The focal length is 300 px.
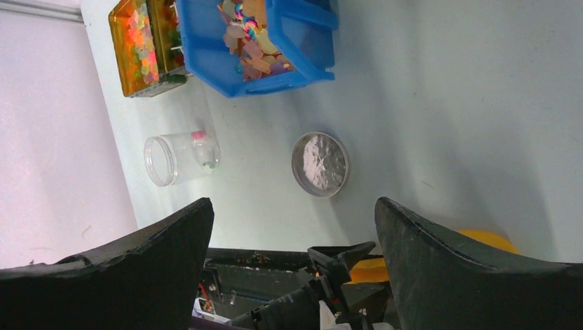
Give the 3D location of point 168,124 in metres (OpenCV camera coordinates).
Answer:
(-0.269, -0.088, 0.630)

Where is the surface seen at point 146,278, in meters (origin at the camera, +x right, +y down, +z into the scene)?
(-0.043, 0.033, 0.085)

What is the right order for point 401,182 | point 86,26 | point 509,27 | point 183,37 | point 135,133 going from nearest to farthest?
point 509,27 < point 401,182 < point 183,37 < point 135,133 < point 86,26

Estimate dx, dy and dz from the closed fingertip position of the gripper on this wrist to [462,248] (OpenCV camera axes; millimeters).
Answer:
(46, 4, -71)

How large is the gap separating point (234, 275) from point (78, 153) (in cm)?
58.6

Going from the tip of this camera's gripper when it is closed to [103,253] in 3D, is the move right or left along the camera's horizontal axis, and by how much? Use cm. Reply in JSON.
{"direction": "left", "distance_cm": 5.2}

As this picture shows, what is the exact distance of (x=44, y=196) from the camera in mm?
738

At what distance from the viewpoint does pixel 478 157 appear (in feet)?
0.90

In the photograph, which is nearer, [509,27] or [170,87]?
[509,27]

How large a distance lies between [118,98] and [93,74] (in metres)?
0.18

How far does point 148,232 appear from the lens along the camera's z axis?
0.320ft

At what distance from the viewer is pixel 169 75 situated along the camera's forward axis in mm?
513

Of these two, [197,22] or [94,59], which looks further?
[94,59]

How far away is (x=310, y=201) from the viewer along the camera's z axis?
16.33 inches

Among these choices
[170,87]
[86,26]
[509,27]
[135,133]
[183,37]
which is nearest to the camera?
[509,27]

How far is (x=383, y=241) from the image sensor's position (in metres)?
0.13

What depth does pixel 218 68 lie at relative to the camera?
37.7 centimetres

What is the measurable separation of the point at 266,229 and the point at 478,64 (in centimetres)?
36.5

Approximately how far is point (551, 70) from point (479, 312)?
0.840 ft

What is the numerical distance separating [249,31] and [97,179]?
0.72 m

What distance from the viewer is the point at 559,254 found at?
24.8 cm

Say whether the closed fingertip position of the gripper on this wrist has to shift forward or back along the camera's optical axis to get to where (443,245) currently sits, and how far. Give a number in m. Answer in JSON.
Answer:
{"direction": "back", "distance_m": 0.068}

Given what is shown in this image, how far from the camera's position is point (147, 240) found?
3.54 inches

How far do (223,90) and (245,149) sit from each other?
4.86 inches

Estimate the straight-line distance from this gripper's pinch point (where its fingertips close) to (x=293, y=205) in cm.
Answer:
29.0

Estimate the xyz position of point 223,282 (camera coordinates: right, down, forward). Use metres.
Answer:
(-0.142, 0.237, 0.598)
